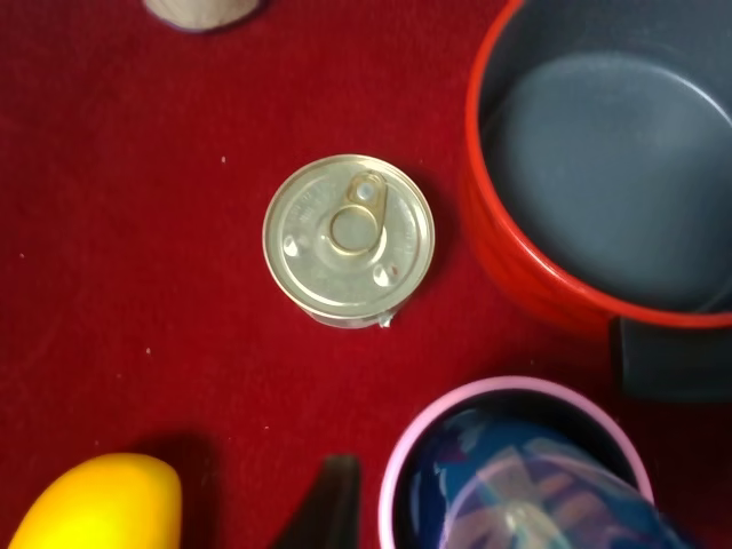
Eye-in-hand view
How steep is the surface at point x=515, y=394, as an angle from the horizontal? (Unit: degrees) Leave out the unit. 55
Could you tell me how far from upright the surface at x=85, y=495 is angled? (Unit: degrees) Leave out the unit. 60
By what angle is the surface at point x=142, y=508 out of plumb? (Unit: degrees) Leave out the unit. 53
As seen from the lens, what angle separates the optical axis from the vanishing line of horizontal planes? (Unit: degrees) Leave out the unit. 75
